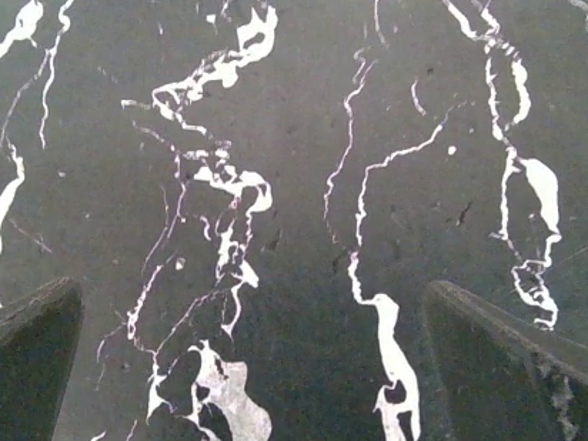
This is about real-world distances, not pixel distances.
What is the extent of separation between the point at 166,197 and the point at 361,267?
0.250 feet

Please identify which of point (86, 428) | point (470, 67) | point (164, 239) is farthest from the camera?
point (470, 67)

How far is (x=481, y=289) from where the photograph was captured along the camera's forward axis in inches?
7.33

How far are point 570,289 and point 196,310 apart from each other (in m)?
0.122

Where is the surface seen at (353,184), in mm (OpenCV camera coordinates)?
(21, -13, 204)

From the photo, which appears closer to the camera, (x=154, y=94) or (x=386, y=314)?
(x=386, y=314)

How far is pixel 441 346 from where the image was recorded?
0.140 m

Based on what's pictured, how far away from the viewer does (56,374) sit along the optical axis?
12.9 centimetres

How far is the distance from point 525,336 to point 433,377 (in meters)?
0.076

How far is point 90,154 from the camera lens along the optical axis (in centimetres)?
21.6

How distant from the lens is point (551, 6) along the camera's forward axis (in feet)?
0.753

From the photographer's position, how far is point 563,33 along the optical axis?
0.735ft

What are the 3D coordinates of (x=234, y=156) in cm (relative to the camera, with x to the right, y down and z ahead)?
(-2.3, -2.4, 21.2)

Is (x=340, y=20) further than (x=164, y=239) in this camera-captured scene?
Yes

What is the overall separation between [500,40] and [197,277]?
0.489ft

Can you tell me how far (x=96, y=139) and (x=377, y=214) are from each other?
0.114 meters

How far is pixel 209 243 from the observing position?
198 millimetres

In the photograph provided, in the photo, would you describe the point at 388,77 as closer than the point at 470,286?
No

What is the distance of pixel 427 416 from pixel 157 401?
85 mm

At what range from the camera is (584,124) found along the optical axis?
20.8 cm

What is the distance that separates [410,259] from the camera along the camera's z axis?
0.629 ft

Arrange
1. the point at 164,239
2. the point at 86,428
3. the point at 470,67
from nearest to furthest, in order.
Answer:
the point at 86,428 < the point at 164,239 < the point at 470,67

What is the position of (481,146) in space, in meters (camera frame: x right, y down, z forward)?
(0.067, -0.027, 0.207)
